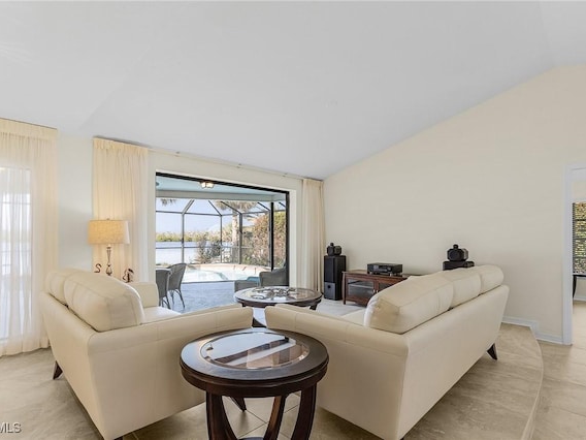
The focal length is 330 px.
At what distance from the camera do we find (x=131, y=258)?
3.74 metres

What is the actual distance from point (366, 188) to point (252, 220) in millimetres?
2057

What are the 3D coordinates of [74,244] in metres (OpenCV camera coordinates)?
(-2.30, 0.26, 3.40)

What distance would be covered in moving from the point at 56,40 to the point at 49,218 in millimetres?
1784

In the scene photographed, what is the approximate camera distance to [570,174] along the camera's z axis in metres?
3.87

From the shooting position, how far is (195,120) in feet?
11.7

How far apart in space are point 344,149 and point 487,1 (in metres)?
2.65

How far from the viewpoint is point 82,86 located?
269cm

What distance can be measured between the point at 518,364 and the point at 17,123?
199 inches

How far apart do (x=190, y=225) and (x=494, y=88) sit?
455cm

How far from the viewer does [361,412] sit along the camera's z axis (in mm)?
1754

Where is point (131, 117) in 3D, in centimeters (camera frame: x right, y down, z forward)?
(-165, -105, 332)

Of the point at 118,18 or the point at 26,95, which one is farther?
the point at 26,95

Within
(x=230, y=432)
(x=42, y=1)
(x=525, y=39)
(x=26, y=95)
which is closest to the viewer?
(x=230, y=432)

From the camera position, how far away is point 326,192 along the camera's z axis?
6328 mm

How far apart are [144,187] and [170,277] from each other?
53.9 inches

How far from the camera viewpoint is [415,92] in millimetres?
3856

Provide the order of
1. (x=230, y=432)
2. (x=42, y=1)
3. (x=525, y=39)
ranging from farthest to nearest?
1. (x=525, y=39)
2. (x=42, y=1)
3. (x=230, y=432)

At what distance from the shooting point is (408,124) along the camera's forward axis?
4.72 metres

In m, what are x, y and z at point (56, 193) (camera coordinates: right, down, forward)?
(-2.40, -0.27, 3.27)

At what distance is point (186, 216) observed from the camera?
5.16 meters

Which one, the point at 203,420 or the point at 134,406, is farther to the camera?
the point at 203,420

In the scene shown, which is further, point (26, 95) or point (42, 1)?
point (26, 95)
